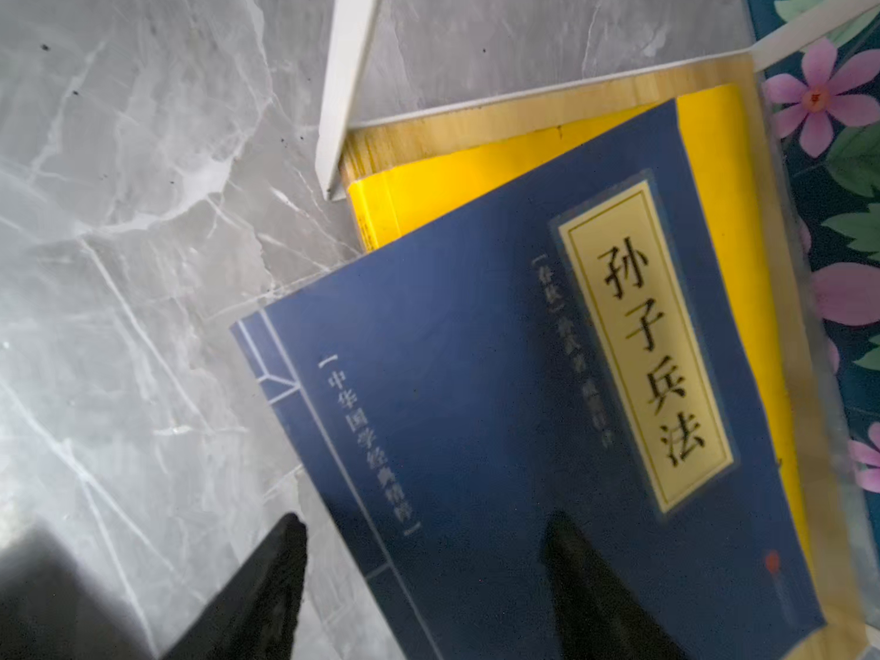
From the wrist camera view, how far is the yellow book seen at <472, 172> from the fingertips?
93 millimeters
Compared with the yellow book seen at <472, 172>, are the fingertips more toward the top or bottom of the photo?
bottom
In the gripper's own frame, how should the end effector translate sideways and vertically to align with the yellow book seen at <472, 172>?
right by 17 millimeters, up by 69 millimeters
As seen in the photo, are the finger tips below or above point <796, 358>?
below
